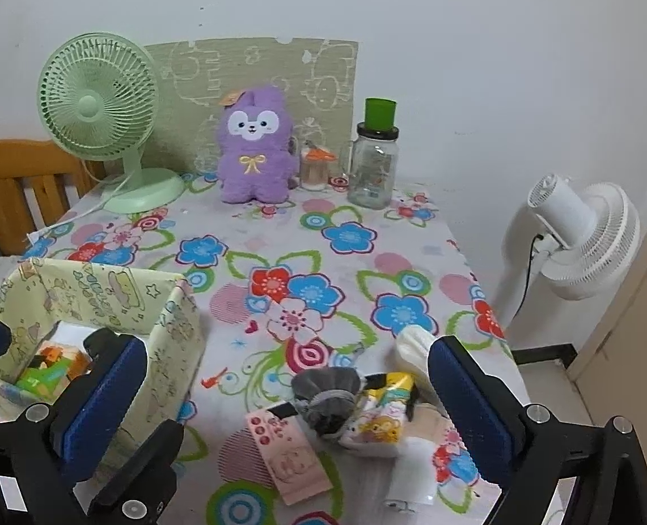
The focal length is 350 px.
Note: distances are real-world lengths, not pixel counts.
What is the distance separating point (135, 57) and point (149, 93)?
0.063 meters

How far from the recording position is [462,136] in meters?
0.684

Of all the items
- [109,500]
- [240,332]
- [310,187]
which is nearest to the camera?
[109,500]

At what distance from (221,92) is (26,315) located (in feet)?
1.774

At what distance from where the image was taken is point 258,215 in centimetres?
57.0

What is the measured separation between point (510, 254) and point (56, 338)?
1000mm

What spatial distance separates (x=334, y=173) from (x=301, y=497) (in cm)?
60.4

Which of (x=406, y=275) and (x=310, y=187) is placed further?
(x=310, y=187)

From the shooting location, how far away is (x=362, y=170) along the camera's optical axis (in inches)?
22.65

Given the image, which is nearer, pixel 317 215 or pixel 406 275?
pixel 406 275

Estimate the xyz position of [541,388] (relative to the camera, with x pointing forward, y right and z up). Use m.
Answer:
(1.127, 0.876, -0.506)

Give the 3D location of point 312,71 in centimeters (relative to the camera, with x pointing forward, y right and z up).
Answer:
(60.1, -1.5, 36.6)

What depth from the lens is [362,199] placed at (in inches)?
23.85

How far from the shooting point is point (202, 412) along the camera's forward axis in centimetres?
28.3

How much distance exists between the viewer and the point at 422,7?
20.49 inches

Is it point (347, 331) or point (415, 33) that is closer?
point (347, 331)

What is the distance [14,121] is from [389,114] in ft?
2.938

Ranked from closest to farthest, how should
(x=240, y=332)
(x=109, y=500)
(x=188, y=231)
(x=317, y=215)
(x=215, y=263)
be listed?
(x=109, y=500) < (x=240, y=332) < (x=215, y=263) < (x=188, y=231) < (x=317, y=215)

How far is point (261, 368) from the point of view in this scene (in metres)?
0.329

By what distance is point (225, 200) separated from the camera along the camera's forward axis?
1.966 ft

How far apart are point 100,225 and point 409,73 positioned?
650 mm

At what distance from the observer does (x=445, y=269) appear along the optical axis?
0.484 metres

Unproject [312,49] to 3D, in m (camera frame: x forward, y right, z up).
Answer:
(0.574, -0.012, 0.402)
